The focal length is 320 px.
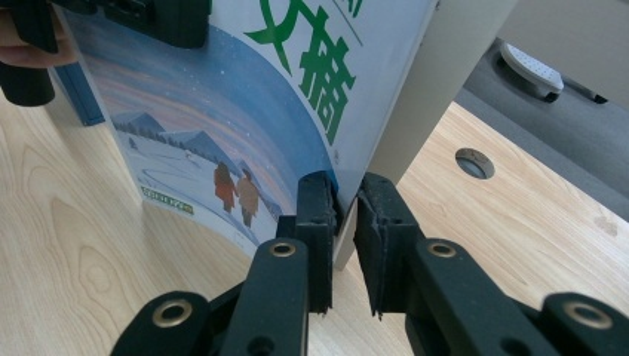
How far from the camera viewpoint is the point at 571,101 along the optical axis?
1678 millimetres

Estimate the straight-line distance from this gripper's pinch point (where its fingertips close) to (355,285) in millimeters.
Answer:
177

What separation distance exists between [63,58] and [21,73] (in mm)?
24

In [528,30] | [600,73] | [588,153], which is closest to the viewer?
[600,73]

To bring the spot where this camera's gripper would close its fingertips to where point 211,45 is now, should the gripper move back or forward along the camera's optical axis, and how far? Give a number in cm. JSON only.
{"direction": "forward", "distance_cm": 2.5}

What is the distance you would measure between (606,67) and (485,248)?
3.985ft

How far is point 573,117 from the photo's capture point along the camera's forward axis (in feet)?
5.189

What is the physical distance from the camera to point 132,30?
144 millimetres

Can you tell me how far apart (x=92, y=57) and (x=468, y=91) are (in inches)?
66.82

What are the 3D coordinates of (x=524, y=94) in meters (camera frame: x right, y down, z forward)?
(1.087, -0.436, 1.642)

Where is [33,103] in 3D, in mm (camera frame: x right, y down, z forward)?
(-172, -47, 196)

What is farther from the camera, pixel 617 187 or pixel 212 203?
pixel 617 187

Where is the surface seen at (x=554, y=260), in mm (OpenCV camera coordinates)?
(240, 81, 317)

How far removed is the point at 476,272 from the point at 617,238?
0.423m

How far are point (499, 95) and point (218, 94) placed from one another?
1.782m

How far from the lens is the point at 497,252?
1.023ft

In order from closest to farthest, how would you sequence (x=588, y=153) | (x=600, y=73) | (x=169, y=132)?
1. (x=169, y=132)
2. (x=600, y=73)
3. (x=588, y=153)

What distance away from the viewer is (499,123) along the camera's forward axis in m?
1.452

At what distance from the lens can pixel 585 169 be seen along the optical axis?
134.9cm

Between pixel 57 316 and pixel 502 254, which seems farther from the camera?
pixel 502 254

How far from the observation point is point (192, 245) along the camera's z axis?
26.5 centimetres

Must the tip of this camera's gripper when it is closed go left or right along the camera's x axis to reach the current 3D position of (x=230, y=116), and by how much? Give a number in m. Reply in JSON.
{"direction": "left", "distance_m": 0.049}

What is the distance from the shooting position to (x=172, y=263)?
254 millimetres

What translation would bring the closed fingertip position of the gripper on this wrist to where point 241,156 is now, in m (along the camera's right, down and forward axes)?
(-0.048, -0.020, 0.060)

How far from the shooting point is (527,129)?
1454 mm

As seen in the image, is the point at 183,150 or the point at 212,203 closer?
the point at 183,150

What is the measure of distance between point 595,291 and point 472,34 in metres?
0.325
